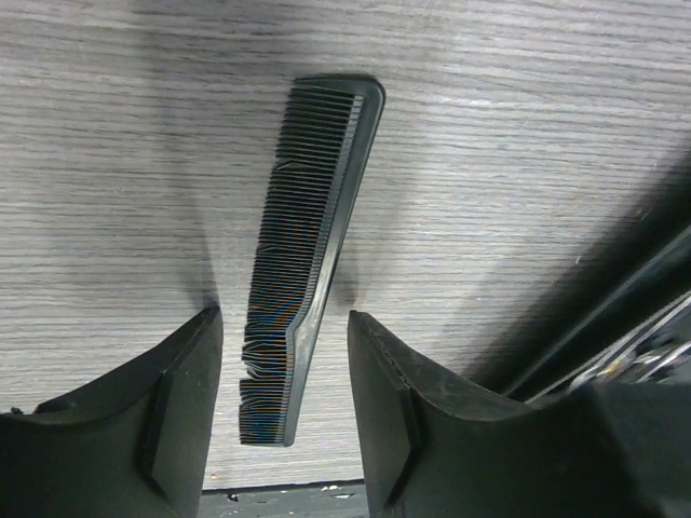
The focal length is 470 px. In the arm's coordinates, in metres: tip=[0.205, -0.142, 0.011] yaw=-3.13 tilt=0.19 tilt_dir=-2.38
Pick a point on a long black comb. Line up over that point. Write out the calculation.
Long black comb: pixel (334, 107)
Going straight down, the gripper lands at: (281, 314)
Offset right in the image ≈ 0.012 m
Offset up in the image ≈ 0.070 m
Image right, in the arm's axes = (cos(yaw), sin(yaw)) = (cos(-3.13), sin(-3.13)) = (-1.000, -0.012)
Image up, in the arm's axes = (-sin(yaw), cos(yaw)) = (0.012, -1.000)
Move = offset right * image right + offset up * image up = 0.012 * (-1.000, -0.012) + 0.070 * (0.012, -1.000) = (-0.011, -0.070) m
New position = tip + move = (0.205, -0.142) + (-0.011, -0.070) = (0.194, -0.212) m
Length of the move = sqrt((-0.011)^2 + (-0.070)^2) = 0.071 m
Lined up to begin with (within 0.02 m)? 0.071 >= 0.02, so no
